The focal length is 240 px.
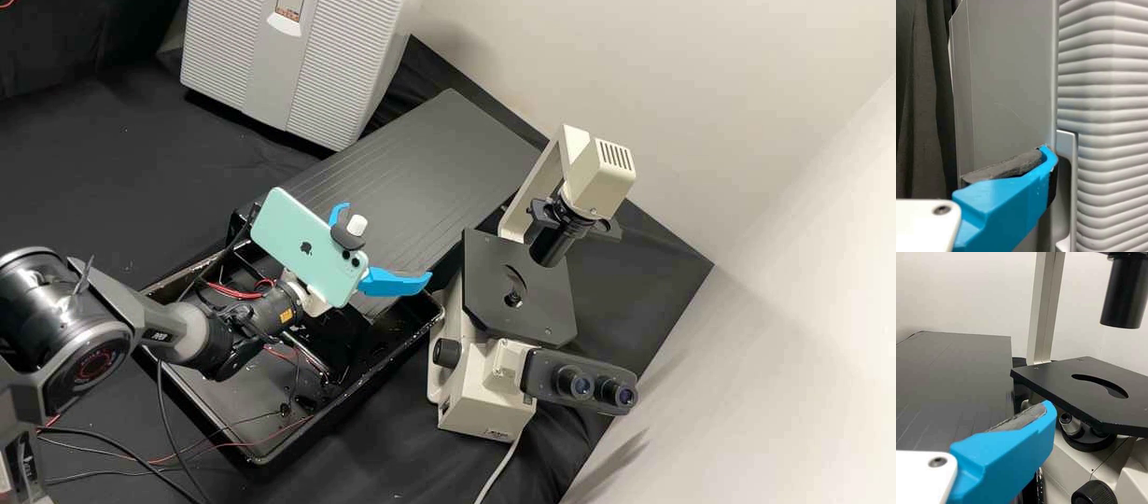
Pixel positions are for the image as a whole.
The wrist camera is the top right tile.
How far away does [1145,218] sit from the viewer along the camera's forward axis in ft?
0.478

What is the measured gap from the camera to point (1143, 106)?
0.135 m

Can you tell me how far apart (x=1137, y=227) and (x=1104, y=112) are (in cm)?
7.4

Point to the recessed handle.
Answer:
(1072, 173)

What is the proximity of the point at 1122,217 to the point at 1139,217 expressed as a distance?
0.51 inches

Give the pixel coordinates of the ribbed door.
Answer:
(1131,115)

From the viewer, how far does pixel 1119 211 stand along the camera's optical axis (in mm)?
139

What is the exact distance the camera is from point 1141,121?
13.6cm

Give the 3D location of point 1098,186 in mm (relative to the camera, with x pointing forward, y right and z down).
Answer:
(135, 42, 34)

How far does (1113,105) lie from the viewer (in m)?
0.128

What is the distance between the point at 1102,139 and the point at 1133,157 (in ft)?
0.073

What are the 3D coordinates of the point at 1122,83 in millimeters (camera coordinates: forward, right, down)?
(129, 54, -23)

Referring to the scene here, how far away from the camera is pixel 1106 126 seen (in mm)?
130

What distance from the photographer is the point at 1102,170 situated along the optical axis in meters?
0.133

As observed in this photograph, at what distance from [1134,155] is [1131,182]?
16 mm

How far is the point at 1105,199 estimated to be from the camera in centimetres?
13.5
